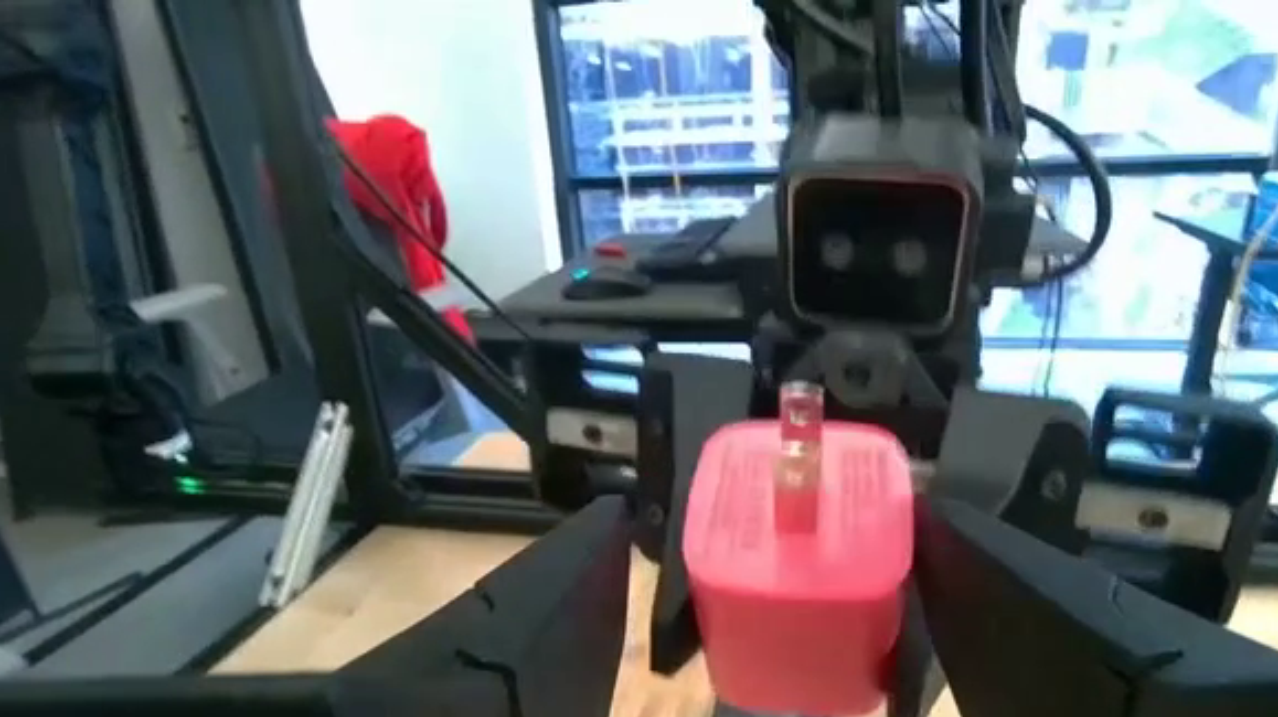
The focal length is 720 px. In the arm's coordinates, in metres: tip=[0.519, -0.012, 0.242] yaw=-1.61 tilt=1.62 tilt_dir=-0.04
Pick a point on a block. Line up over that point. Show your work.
Block: pixel (795, 541)
Where the gripper would land: (785, 518)
Error right in the image ≈ 0.001 m
Error up in the image ≈ -0.006 m
Image right, in the arm's axes = (cos(yaw), sin(yaw)) = (cos(-1.61), sin(-1.61)) = (-0.039, -0.999)
Image up, in the arm's axes = (-sin(yaw), cos(yaw)) = (0.999, -0.039)
Move = error right * image right + error up * image up = 0.001 * (-0.039, -0.999) + (-0.006) * (0.999, -0.039) = (-0.006, -0.001) m
Target = tip + move = (0.519, -0.012) + (-0.006, -0.001) = (0.513, -0.013) m
Distance to move = sqrt((-0.006)^2 + (-0.001)^2) = 0.006 m
Lined up to begin with (within 0.02 m)? 0.006 < 0.02, so yes
